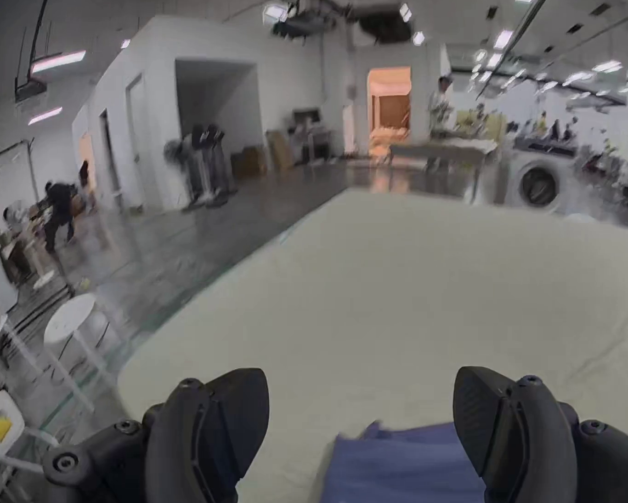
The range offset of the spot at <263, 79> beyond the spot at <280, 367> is 428 cm.
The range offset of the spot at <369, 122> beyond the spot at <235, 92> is 154 cm.
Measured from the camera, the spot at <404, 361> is 36 cm away.
